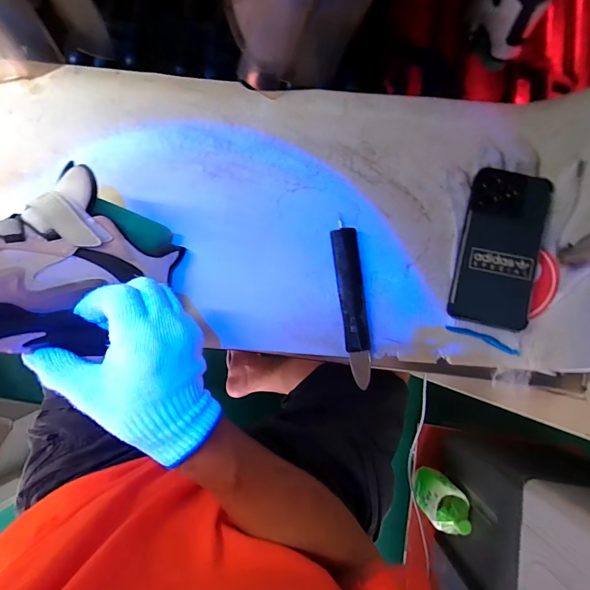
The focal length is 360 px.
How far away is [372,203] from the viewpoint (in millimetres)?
403

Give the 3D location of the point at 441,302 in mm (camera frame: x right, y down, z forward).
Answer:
(157, 8, 389)

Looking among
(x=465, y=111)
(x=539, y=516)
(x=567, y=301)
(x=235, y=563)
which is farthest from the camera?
(x=539, y=516)

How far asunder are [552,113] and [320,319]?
0.324 meters

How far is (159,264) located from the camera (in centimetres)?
36.0

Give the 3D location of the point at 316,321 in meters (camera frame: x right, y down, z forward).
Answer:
(0.023, 0.028, 0.390)

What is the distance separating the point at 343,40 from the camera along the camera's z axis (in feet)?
1.237

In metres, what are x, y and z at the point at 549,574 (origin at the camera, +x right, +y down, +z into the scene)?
(0.374, 0.411, 0.535)

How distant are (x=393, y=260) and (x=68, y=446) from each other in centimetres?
47.1

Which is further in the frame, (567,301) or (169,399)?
(567,301)

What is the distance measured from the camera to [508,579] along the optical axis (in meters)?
0.625

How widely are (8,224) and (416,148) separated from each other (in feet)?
1.305

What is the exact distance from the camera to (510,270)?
1.223 feet

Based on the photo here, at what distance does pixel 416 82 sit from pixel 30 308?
497 millimetres

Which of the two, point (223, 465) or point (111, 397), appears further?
point (223, 465)

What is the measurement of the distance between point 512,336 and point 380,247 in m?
0.163

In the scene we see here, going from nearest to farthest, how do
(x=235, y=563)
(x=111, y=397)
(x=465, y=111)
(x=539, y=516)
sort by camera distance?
1. (x=111, y=397)
2. (x=235, y=563)
3. (x=465, y=111)
4. (x=539, y=516)

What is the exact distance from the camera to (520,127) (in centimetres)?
38.8

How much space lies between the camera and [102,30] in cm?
39.1

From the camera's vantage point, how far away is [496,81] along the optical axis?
18.38 inches

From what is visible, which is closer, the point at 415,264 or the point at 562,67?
the point at 415,264

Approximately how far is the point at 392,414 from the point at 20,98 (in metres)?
0.643

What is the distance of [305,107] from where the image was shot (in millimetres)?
404
